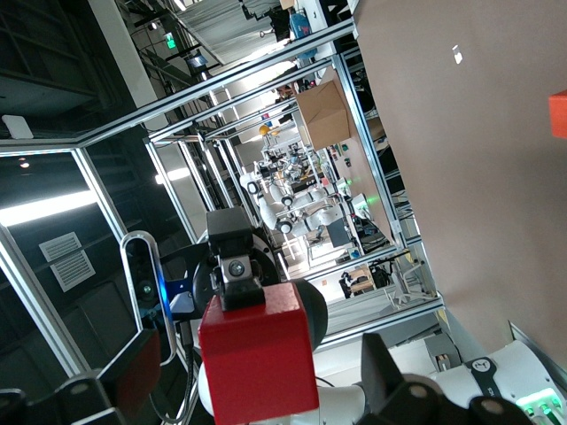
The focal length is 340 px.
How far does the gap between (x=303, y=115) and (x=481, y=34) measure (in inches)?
66.53

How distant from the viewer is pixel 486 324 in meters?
1.007

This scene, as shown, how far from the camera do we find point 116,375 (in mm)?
114

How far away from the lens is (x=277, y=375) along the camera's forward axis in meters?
0.212

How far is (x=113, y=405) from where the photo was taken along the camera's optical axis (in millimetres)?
111

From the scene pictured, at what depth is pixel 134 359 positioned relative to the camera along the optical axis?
12.5cm

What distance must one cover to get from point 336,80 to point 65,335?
5.934 ft

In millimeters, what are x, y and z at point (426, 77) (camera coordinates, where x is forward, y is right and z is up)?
(793, 328, 319)

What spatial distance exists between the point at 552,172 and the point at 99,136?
139.9 centimetres

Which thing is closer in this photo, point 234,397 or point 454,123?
point 234,397

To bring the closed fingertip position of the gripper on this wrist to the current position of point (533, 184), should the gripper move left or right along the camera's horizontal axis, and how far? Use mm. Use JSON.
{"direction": "right", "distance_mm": 412}

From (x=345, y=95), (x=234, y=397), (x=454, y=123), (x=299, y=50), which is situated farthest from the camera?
(x=345, y=95)

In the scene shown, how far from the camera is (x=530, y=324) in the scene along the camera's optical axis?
74.2 cm

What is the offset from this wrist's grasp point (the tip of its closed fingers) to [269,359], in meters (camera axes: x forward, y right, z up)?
(0.046, 0.001, -0.030)

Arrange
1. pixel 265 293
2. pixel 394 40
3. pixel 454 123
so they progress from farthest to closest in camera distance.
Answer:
1. pixel 394 40
2. pixel 454 123
3. pixel 265 293

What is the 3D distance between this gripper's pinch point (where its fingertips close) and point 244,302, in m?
0.066

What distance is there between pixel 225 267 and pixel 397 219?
194.8cm

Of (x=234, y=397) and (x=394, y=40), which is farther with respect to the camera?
(x=394, y=40)

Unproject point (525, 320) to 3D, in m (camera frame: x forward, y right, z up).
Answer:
(0.754, 0.533, -0.236)

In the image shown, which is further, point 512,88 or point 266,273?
point 512,88

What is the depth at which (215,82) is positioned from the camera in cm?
128.0

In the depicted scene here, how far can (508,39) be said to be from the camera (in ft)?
1.581

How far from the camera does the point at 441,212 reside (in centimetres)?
103.6

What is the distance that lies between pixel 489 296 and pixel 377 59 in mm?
781

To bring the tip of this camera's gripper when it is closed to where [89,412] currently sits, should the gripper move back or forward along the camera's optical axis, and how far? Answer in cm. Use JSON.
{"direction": "back", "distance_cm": 6.8}

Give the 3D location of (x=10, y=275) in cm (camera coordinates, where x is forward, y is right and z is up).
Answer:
(86.3, -70.1, -15.7)

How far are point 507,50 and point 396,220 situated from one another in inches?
64.56
